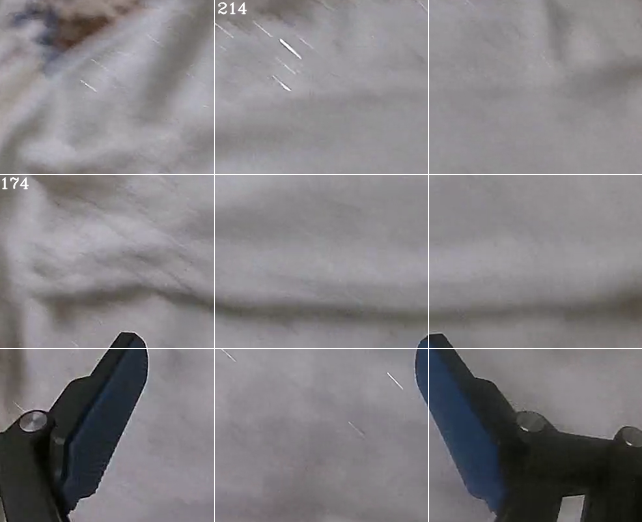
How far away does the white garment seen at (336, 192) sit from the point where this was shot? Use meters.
0.213 m
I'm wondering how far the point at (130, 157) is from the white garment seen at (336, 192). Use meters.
0.124 m
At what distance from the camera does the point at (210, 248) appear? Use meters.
0.208 m
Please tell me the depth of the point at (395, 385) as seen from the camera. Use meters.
0.212 m
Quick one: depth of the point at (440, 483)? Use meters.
0.213 m
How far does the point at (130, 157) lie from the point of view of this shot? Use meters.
0.215 m
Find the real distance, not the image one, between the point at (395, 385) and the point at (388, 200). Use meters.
0.100 m
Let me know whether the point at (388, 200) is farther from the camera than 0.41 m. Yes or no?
No
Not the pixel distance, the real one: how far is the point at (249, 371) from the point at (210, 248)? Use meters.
0.069 m
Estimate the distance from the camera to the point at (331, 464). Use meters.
0.214 m
